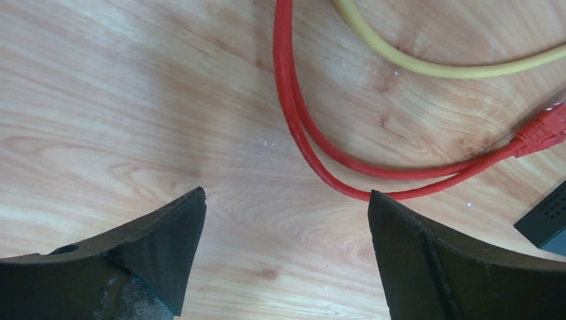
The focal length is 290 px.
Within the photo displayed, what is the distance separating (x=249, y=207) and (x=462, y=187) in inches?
6.00

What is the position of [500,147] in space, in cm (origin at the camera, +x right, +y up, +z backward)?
(14.2, 1.1, -19.0)

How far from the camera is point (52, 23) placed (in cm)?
10.8

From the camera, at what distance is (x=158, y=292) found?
9.5 centimetres

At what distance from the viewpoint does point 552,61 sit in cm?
15.9

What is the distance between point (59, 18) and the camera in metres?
0.108

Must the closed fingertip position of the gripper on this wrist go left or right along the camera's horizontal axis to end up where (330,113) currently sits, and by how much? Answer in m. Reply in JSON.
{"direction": "right", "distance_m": 0.023}

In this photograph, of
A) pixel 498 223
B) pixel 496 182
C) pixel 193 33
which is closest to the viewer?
pixel 193 33

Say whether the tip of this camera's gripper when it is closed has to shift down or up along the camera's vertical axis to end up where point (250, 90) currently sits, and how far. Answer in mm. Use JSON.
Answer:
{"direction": "up", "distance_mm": 52}

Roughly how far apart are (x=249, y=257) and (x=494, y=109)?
7.25 inches

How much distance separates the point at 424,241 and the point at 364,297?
20.7cm

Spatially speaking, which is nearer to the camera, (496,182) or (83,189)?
(83,189)

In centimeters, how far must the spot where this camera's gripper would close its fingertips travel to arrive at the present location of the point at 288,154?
2.5

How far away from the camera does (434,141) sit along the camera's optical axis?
17.6 cm

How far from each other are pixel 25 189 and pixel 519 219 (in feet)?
1.135

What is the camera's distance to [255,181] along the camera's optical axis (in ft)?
0.552

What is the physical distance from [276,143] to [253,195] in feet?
0.122

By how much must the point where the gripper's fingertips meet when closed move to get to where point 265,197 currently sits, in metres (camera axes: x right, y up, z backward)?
(-0.013, -0.004, -0.027)

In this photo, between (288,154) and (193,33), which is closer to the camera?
(193,33)

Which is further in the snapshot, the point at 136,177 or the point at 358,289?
the point at 358,289

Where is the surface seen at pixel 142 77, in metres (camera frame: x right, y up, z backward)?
(-0.064, 0.037, -0.125)

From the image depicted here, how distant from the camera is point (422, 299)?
90 millimetres

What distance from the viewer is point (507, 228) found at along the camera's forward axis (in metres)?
0.248

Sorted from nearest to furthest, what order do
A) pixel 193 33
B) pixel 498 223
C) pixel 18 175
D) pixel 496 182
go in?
pixel 193 33
pixel 18 175
pixel 496 182
pixel 498 223

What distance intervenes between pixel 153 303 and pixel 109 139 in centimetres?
8.4

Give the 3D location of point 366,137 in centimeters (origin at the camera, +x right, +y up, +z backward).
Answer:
(4.5, 1.4, -16.5)

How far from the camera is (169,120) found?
0.453 ft
